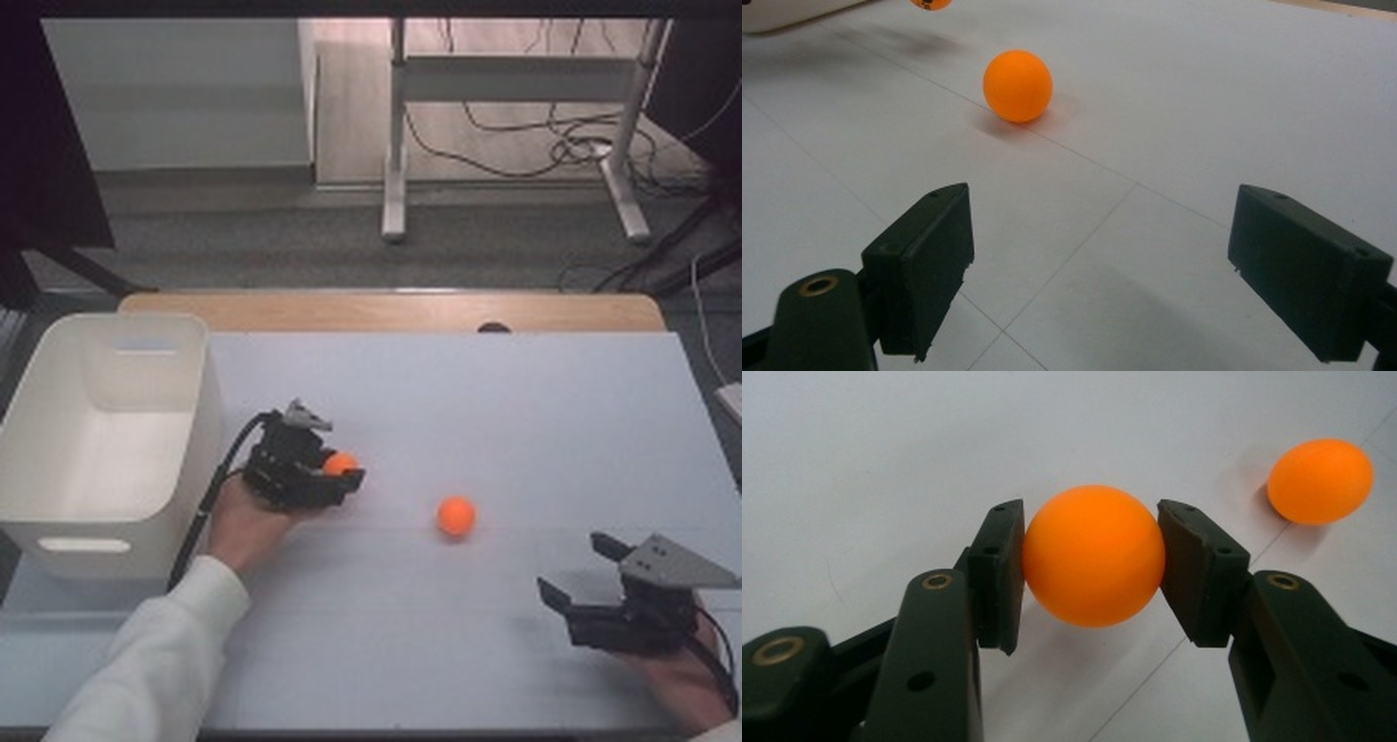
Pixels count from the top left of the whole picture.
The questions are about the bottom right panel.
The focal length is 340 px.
**Before I do anything, I need to know how wide the ball at (x=1093, y=555) is.
A) 4.0 cm B) 2.7 cm**
A

**How far away does the ball at (x=1093, y=555) sit from the point where this was shot?
A) 16.2 cm B) 4.5 cm C) 8.5 cm**
C

